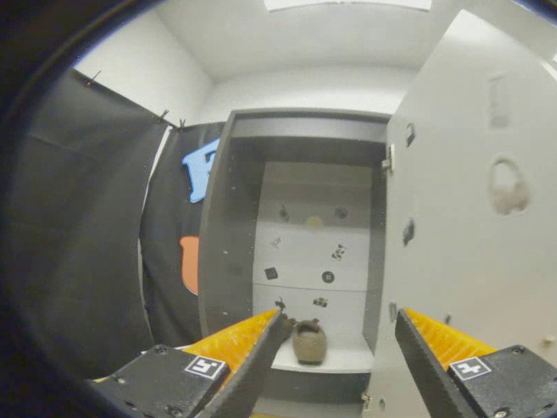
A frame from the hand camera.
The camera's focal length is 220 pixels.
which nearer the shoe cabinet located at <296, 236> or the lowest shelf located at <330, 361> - the lowest shelf
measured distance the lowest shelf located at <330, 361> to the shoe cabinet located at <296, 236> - 40.9 cm
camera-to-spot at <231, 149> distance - 50.7 cm
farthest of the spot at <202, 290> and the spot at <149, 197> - the spot at <149, 197>
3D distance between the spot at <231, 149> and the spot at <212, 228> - 21.3 cm
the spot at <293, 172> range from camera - 71.2 cm
